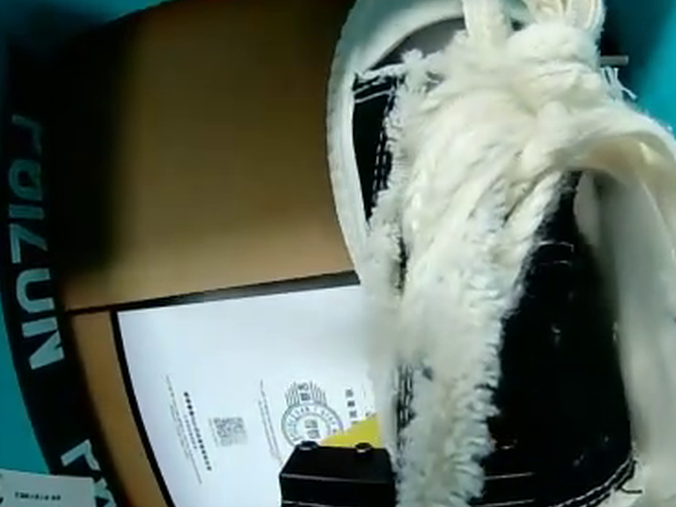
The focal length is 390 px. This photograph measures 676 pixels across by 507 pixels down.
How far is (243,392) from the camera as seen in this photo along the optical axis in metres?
0.149

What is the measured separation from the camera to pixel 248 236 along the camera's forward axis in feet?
0.480

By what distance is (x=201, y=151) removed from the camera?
147mm

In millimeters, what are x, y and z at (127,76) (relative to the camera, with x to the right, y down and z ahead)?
(-103, -83, 151)

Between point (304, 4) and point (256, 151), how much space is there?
6.8cm

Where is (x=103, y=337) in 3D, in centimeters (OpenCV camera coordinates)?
(-11.2, 3.7, 15.6)

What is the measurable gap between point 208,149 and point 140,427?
129 mm

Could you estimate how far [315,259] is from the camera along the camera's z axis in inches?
5.67

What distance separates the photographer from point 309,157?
14.3 centimetres

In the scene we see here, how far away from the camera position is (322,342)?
5.71 inches

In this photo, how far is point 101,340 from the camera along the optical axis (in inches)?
6.14

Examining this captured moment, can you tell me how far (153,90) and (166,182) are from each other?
1.74 inches

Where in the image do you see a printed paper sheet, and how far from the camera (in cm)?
(247,383), 14.9 cm

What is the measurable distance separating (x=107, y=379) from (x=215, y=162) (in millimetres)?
114

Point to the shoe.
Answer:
(630, 292)

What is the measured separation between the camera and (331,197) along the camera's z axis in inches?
5.62
